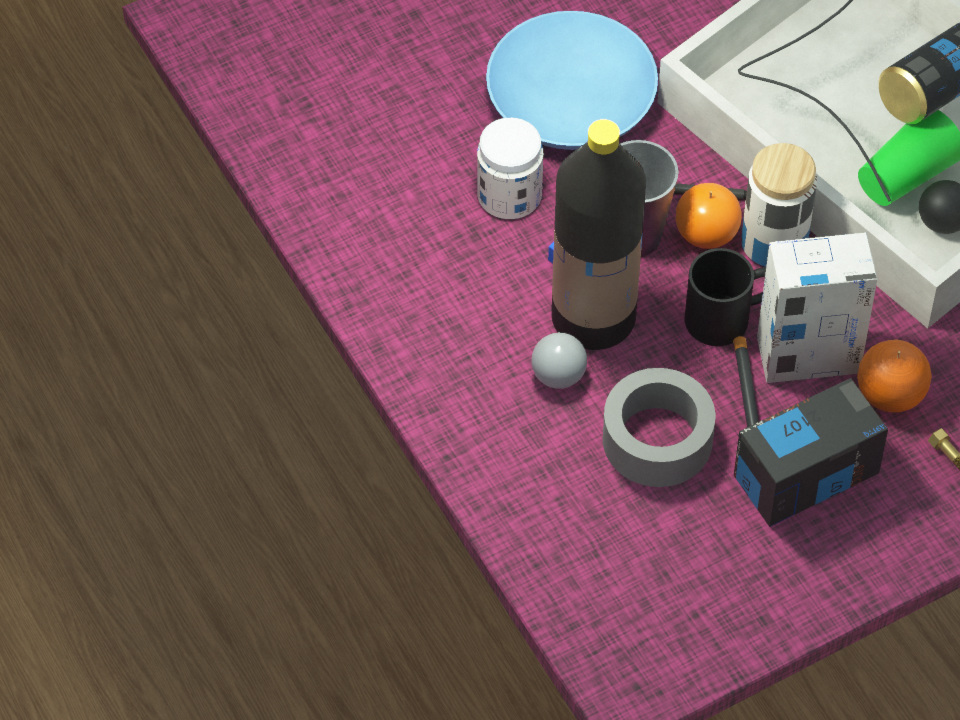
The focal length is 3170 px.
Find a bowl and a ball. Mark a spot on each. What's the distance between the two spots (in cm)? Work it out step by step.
Bowl: pixel (572, 76), depth ≈ 345.6 cm
Ball: pixel (941, 207), depth ≈ 330.0 cm
Offset across the image ≈ 40.8 cm
Depth offset = 345.6 - 330.0 = 15.6 cm
Total distance = √(offset across the image² + depth offset²) = √(40.8² + 15.6²) = 43.7 cm
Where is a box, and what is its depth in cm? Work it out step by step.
Pixel: (810, 452)
Edges: (741, 485), (879, 418)
Span in the image = √((879 - 741)² + (485 - 418)²) = 153 px
True span ≈ 15.4 cm
Depth = focal length · true span / span in the image = 3170 · 15.4 / 153 = 319.1 cm
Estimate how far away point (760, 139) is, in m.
3.320
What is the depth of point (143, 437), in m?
4.251
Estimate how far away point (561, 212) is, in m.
3.102
